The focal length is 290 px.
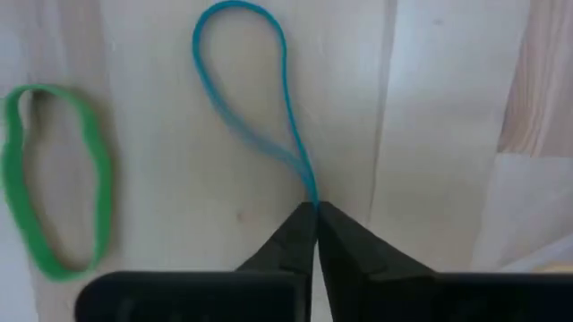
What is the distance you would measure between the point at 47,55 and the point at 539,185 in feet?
0.601

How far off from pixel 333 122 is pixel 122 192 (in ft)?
0.271

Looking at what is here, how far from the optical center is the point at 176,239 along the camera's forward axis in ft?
0.373

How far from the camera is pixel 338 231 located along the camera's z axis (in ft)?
0.261

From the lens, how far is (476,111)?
0.103 metres

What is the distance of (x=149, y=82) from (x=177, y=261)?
0.227 ft

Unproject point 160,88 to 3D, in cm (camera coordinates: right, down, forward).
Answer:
(-4.4, -2.6, 10.0)

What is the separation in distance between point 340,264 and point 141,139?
80 mm

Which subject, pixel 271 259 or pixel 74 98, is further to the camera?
pixel 74 98

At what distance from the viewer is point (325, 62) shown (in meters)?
0.098

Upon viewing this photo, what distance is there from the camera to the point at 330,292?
0.087 m

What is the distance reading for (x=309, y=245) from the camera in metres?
0.071

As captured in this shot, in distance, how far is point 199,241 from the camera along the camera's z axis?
0.114 metres

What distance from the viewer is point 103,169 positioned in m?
0.106

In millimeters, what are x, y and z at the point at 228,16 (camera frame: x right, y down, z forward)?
(-19, -48, 95)

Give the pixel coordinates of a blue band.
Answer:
(246, 81)

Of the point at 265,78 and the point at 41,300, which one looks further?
the point at 41,300
